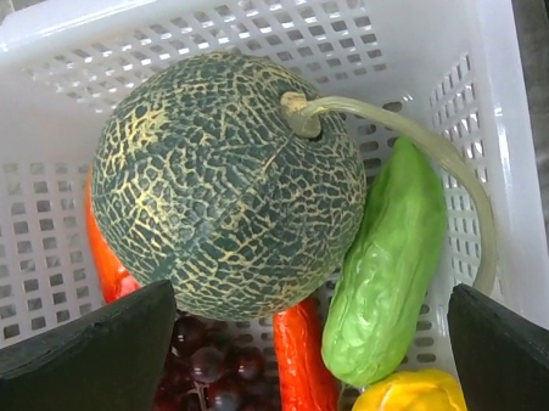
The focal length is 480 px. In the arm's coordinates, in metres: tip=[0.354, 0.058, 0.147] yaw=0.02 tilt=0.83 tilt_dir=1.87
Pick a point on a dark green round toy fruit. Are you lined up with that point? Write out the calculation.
Dark green round toy fruit: pixel (213, 201)
Where the gripper would land if lowered straight down: (366, 257)
Offset right in the image ≈ -0.037 m
Offset up in the image ≈ 0.029 m
Image right, in the arm's axes = (cos(yaw), sin(yaw)) = (cos(0.02), sin(0.02)) = (1.000, 0.020)
Image up, in the arm's axes = (-sin(yaw), cos(yaw)) = (-0.020, 1.000)
Move = offset right × image right + offset up × image up = -0.037 × (1.000, 0.020) + 0.029 × (-0.020, 1.000) = (-0.038, 0.028) m
Goal = tip + move = (0.354, 0.058) + (-0.038, 0.028) = (0.316, 0.086) m
Length of the move = √((-0.038)² + 0.028²) = 0.047 m
Lined up (within 0.02 m)? 0.047 ≥ 0.02, so no
